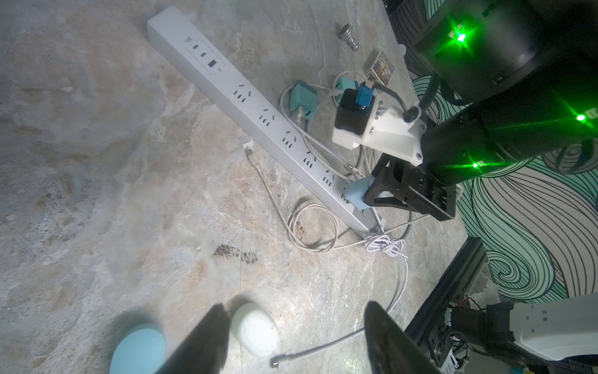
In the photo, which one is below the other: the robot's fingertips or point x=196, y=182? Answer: the robot's fingertips
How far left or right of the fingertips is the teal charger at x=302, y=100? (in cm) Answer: 1.2 right
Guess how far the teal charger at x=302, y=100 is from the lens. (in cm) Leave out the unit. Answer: 33.6
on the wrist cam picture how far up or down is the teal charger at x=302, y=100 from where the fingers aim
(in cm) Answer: 5.7 up
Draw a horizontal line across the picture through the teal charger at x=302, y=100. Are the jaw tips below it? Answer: yes
